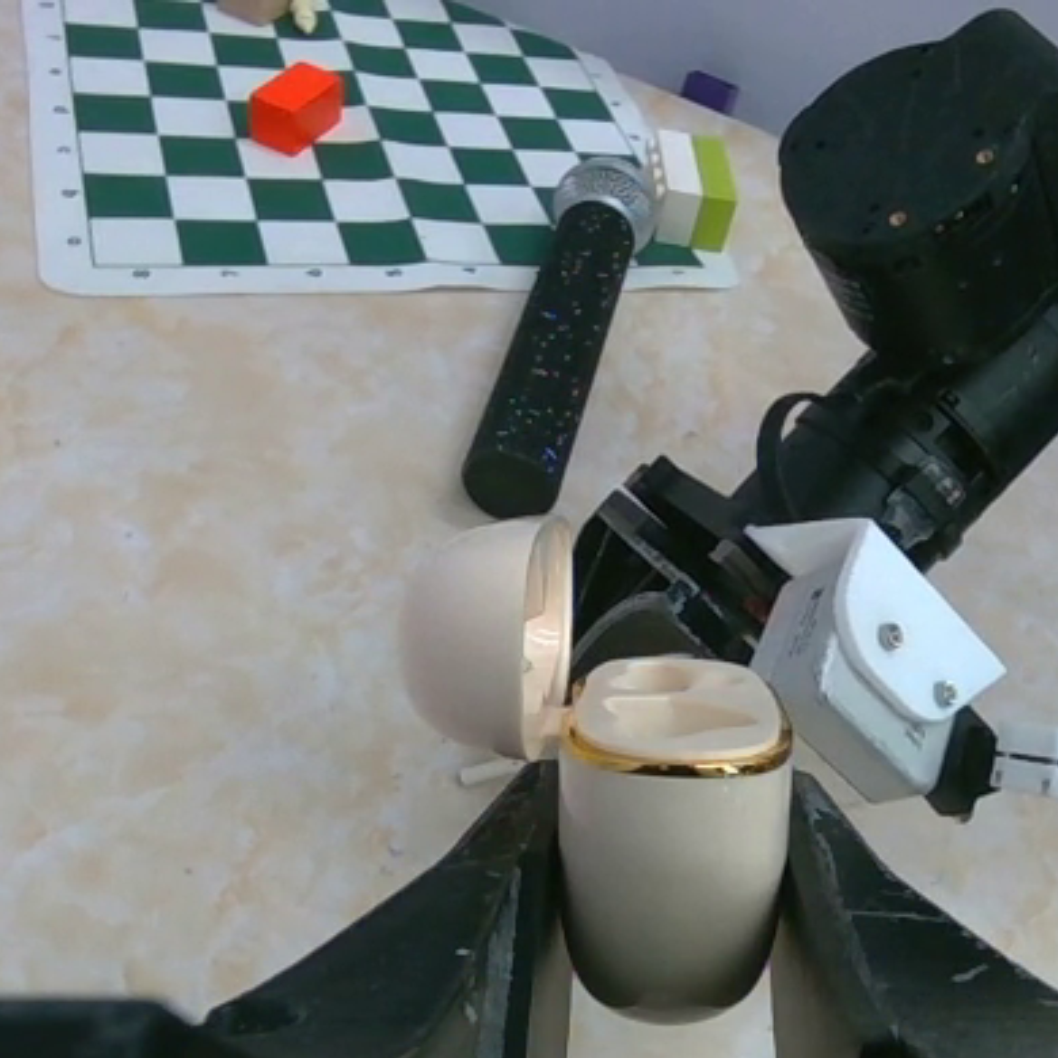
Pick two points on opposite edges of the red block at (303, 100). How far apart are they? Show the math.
Physical span ≈ 5.5 cm
Edges: (256, 140), (335, 74)
Span in the image = √((335 − 256)² + (140 − 74)²) = 103 px
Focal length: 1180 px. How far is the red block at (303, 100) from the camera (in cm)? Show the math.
Distance = focal length × physical span / span in the image = 1180 × 5.5 / 103 = 63.0 cm
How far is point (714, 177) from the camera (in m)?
0.630
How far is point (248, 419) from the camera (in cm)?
47.7
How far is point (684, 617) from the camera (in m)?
0.299
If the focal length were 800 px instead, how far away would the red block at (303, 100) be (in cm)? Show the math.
Distance = focal length × physical span / span in the image = 800 × 5.5 / 103 = 42.7 cm
